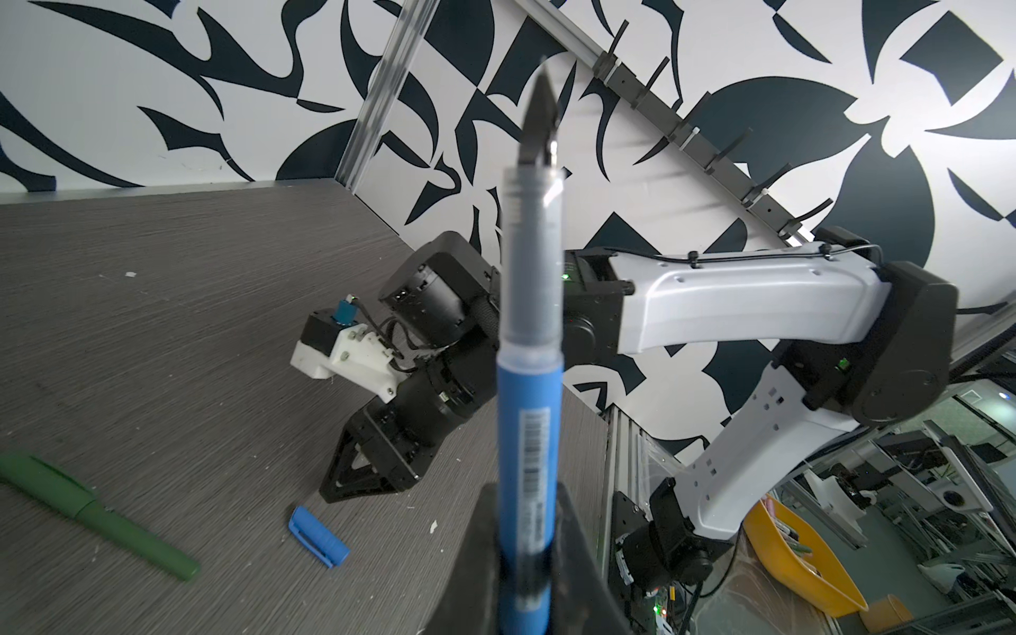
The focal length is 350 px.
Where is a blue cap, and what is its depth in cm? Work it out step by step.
Location: (308, 530)
Edges: (292, 515), (342, 561)
Apparent size = √((342 − 292)² + (561 − 515)²) = 68 px
True size ≈ 5.5 cm
Depth = focal length × true size ÷ apparent size = 350 × 5.5 ÷ 68 = 28.3 cm
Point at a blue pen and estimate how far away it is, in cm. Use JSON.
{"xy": [537, 252], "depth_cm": 5.4}
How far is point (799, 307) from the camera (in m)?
0.251
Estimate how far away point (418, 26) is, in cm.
63.3
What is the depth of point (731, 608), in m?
0.551
